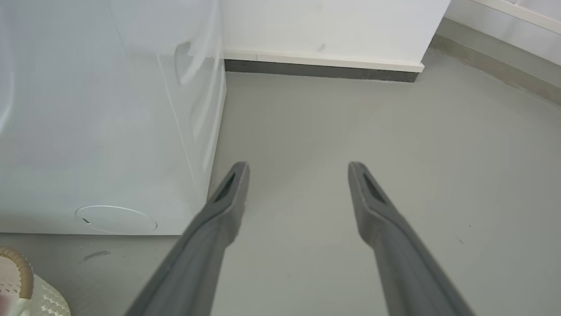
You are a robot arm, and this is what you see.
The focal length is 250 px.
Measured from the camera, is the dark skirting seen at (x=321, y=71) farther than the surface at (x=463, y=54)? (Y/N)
N.
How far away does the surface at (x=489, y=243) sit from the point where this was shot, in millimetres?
503 mm.
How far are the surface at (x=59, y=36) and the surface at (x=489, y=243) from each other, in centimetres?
74.0 cm.
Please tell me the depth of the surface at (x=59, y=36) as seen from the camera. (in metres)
0.182 m.
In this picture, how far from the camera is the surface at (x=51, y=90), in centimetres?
21.7 cm.
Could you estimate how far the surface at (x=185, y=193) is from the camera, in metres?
0.368 m.
